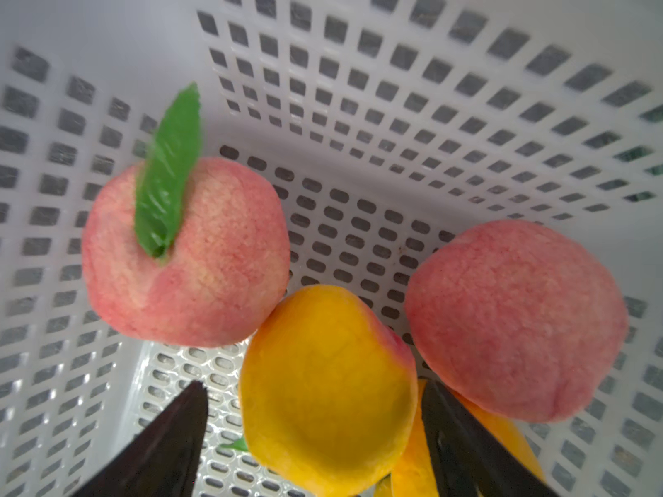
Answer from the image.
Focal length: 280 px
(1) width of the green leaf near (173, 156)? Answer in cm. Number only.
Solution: 1.3
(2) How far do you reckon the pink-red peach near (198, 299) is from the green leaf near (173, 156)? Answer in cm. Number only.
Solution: 4.1
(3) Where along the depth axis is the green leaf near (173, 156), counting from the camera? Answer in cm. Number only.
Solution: 8.2
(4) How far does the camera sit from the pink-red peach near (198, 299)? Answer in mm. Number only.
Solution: 85
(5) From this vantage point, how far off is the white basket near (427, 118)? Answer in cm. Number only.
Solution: 9.8
